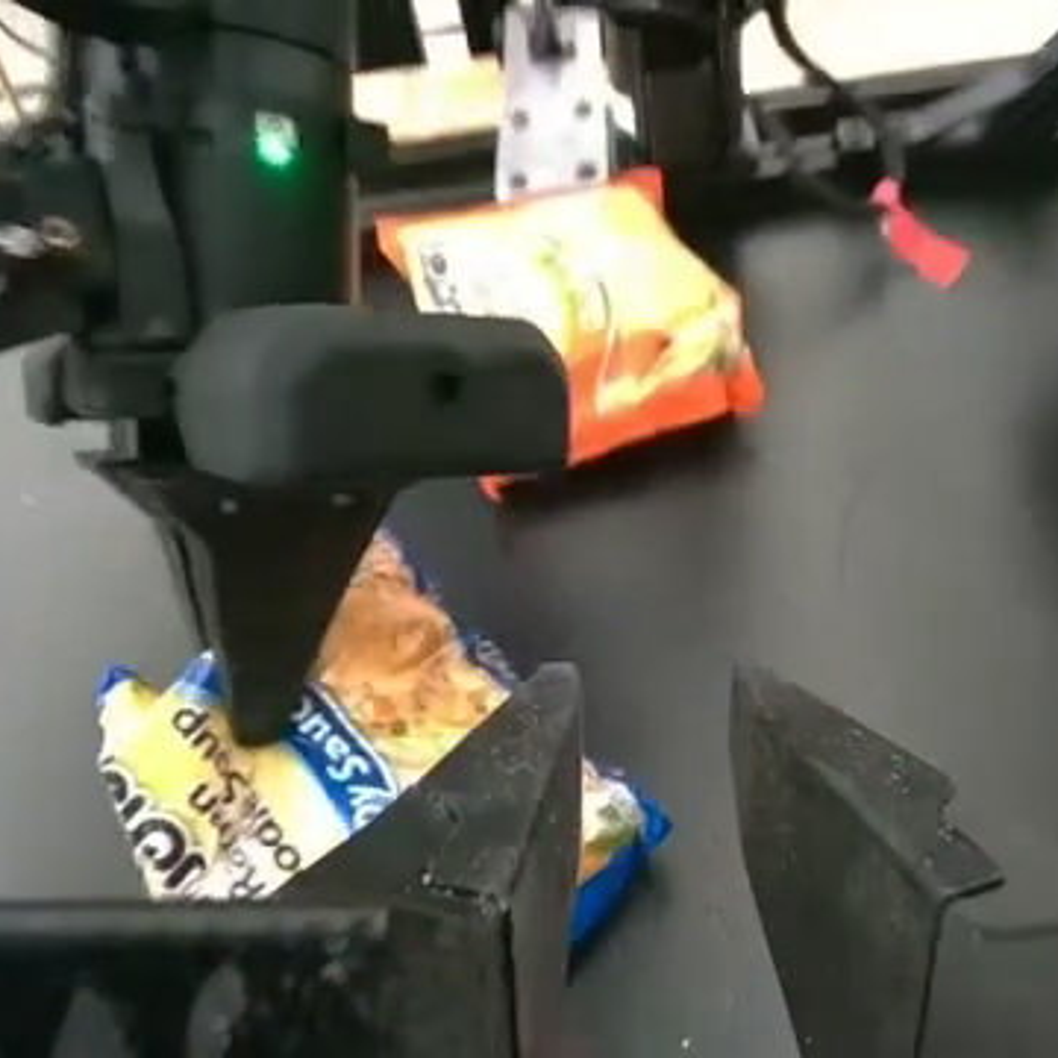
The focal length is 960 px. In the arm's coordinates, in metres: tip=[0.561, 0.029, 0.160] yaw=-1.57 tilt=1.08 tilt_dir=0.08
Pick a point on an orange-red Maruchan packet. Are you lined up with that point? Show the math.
Orange-red Maruchan packet: pixel (571, 260)
Where the gripper would land if lowered vertically: (713, 1047)
Offset right in the image: about -0.027 m
Offset up in the image: about 0.260 m
Image right, in the arm's axes = (cos(yaw), sin(yaw)) = (cos(-1.57), sin(-1.57)) = (0.001, -1.000)
Image up, in the arm's axes = (-sin(yaw), cos(yaw)) = (1.000, 0.001)
Move = offset right * image right + offset up * image up = -0.027 * (0.001, -1.000) + 0.260 * (1.000, 0.001) = (0.260, 0.027) m
New position = tip + move = (0.561, 0.029) + (0.260, 0.027) = (0.821, 0.056) m
Length of the move = sqrt(0.260^2 + 0.027^2) = 0.261 m
Lined up (within 0.02 m)? 0.261 >= 0.02, so no
